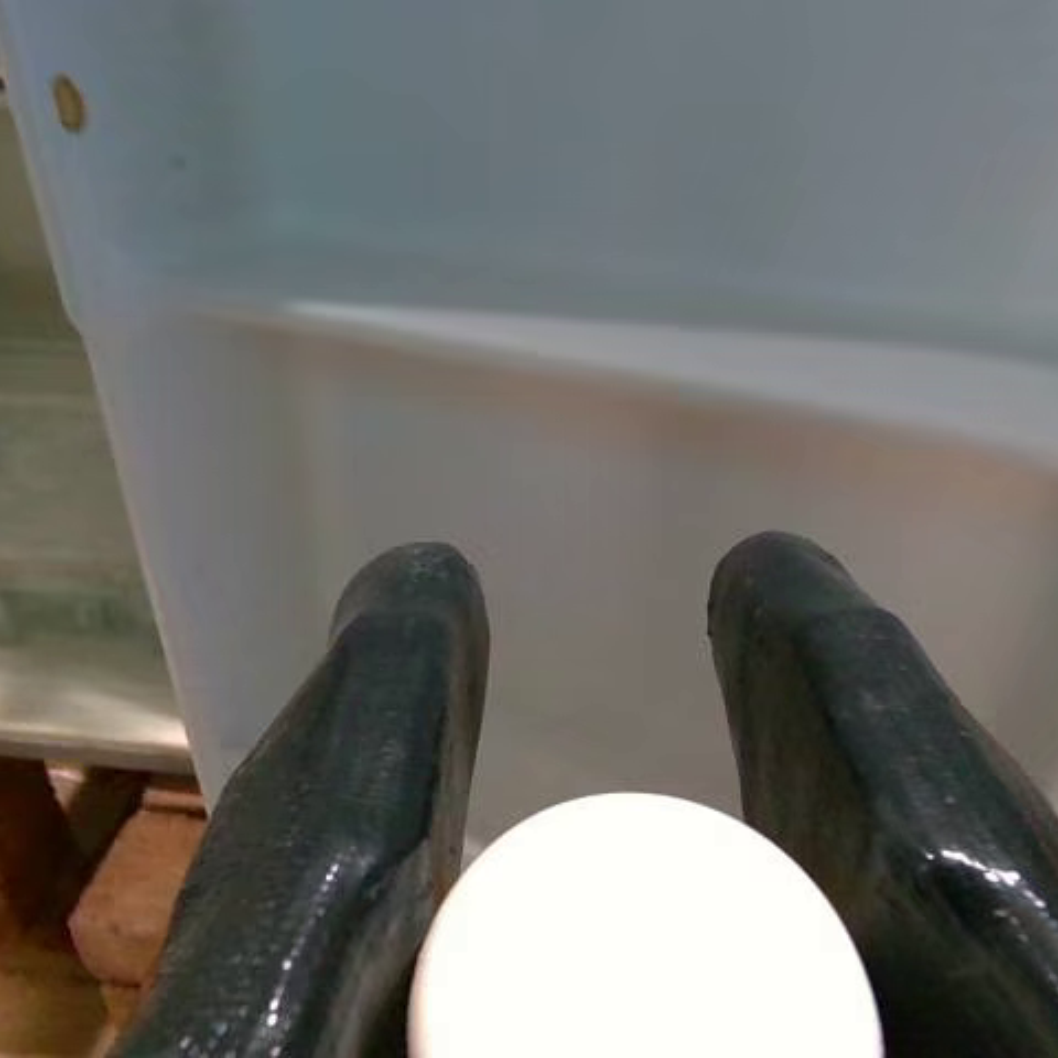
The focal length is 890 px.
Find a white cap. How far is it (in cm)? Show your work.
Location: (633, 924)
Opposite edges: (433, 925), (843, 925)
Size in pixels = 843 - 433 = 410 px
Actual size ≈ 2.7 cm
Depth = focal length × actual size / size in pixels = 890 × 2.7 / 410 = 5.9 cm
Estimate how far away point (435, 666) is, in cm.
7.0
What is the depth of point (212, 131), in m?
0.29
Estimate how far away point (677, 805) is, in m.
0.06
